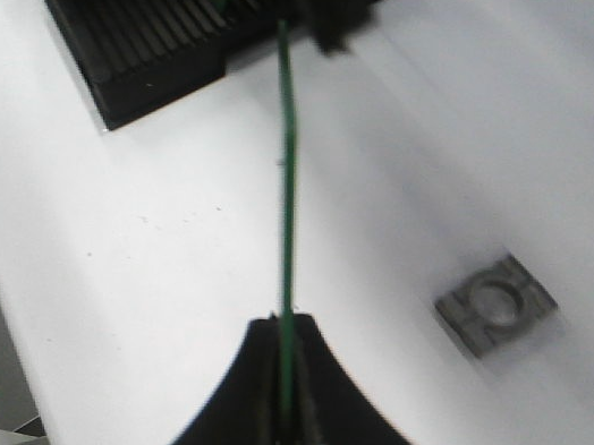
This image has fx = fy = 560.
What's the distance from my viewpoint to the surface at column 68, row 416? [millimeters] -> 307
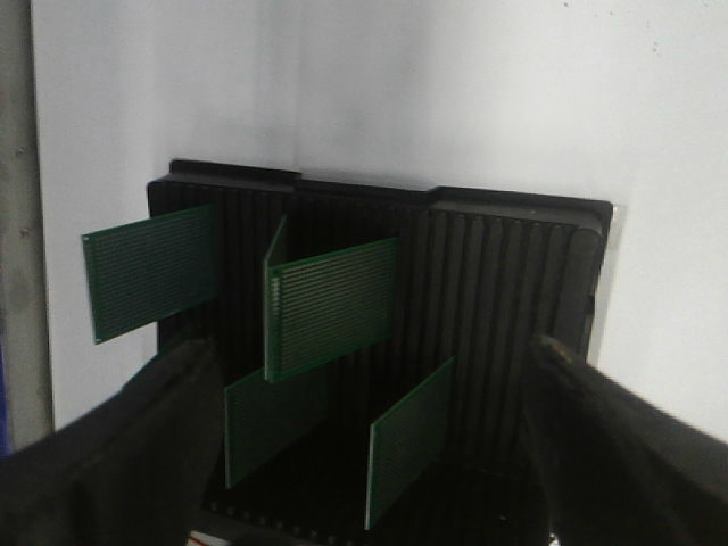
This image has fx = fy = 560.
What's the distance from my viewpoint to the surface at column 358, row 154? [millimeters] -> 331
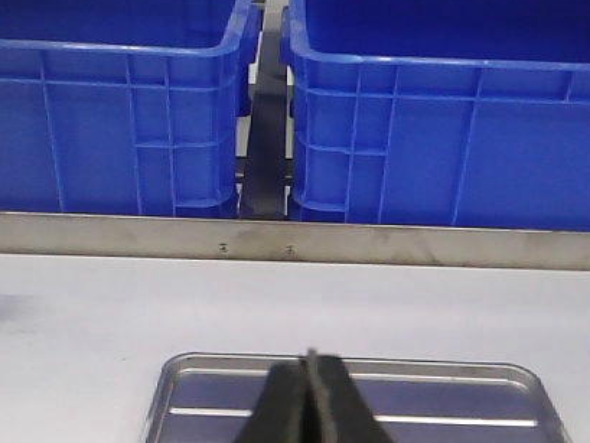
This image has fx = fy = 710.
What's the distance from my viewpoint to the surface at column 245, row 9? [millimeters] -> 626
